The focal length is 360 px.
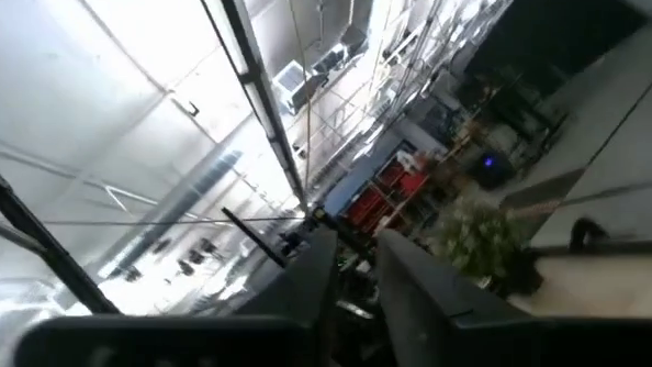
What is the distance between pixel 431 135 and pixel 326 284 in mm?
4709

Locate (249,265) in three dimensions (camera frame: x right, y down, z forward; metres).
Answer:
(-0.823, 0.880, 3.797)

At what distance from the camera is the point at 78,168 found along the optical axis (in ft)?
7.304

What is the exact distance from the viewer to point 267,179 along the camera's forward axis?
393.6 centimetres

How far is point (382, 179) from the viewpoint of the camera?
449.2 centimetres

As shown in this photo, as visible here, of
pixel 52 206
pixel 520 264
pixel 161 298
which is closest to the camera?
pixel 520 264

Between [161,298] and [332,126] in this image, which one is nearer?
[161,298]

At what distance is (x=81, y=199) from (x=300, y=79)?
196.5 centimetres

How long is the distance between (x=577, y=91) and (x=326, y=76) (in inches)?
118.93

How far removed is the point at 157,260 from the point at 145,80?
184.9 centimetres

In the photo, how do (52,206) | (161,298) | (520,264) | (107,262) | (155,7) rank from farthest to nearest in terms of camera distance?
(161,298), (107,262), (52,206), (155,7), (520,264)

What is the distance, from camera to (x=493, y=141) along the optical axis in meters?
4.295

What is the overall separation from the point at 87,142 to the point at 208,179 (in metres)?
1.144

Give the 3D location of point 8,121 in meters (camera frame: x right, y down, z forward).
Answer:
(-1.585, -0.310, 1.721)

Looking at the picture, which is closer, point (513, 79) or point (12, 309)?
point (12, 309)

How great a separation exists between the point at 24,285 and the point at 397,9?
396.0 centimetres

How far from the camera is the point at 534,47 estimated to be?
4.181 metres

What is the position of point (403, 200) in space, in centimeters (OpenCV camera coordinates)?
(94.8, 20.8, 436.9)

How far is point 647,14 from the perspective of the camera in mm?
3789

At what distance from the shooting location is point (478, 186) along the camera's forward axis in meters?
4.258

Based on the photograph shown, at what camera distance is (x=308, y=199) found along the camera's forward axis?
15.014ft

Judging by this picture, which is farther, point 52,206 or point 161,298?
point 161,298

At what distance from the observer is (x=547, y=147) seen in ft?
13.019
